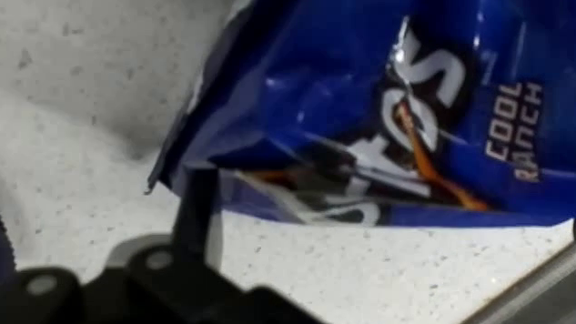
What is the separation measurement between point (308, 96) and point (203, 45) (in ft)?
0.214

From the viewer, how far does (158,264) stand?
11.1 cm

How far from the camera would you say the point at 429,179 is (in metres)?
0.124

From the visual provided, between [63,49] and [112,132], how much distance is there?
0.030 metres

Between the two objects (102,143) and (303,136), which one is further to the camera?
(102,143)

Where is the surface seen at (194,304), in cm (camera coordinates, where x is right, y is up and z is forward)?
(-1.4, -2.1, 10.0)

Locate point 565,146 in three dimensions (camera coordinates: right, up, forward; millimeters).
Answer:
(49, 3, 119)

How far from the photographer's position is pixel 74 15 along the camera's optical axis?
167mm

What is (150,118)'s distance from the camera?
0.190 meters

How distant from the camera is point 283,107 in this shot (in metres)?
0.120

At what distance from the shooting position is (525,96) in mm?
118

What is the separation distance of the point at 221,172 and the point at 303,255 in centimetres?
10.5

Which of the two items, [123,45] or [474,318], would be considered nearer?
[123,45]

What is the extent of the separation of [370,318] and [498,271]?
51 millimetres

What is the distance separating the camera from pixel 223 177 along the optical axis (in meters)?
0.140

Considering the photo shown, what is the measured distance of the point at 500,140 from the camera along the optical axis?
0.121 m

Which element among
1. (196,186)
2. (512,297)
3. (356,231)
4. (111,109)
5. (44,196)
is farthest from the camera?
(512,297)

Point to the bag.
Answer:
(342, 23)
